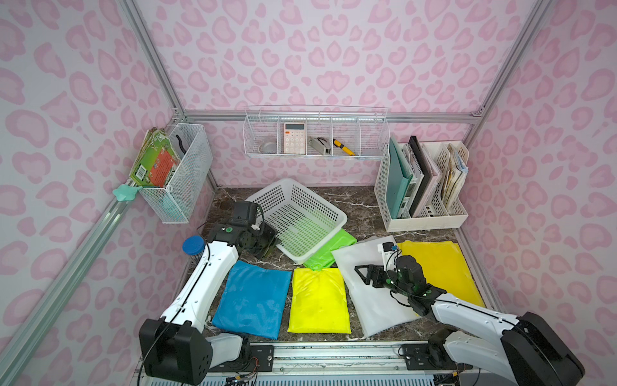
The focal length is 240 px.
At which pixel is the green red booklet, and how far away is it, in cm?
(157, 158), 74.4 cm
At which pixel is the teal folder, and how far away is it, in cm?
(399, 178), 83.4 cm
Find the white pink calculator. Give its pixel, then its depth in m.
(294, 135), 0.966 m
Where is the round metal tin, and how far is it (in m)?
(265, 147), 0.954 m
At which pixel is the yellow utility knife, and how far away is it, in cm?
(335, 142), 100.6 cm
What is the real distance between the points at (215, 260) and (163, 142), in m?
0.49
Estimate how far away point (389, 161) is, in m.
0.96
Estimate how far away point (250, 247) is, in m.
0.65
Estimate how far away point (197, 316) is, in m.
0.42
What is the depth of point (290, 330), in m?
0.78
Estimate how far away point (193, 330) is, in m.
0.39
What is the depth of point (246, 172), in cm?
121.2
